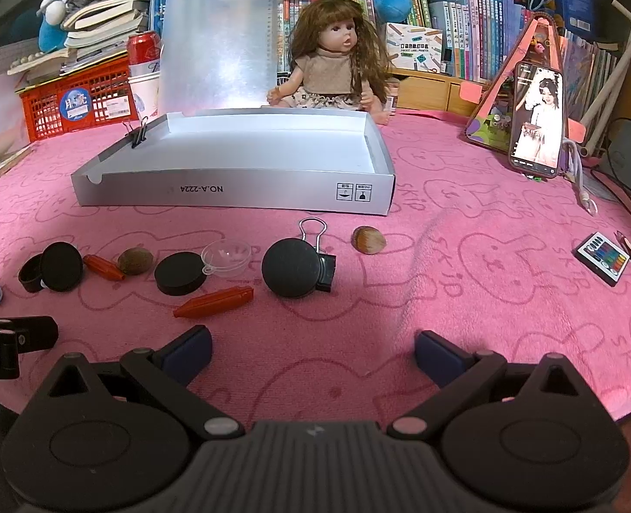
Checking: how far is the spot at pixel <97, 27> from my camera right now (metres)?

About 0.429 metres.

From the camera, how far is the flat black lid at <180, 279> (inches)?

Approximately 7.2 inches.

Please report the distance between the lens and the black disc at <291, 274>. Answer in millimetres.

About 178 millimetres from the camera.

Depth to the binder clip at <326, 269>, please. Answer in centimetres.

18.6 centimetres, roughly.

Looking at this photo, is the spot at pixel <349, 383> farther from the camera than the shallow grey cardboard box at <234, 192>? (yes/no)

no

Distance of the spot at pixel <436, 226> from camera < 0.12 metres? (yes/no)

no

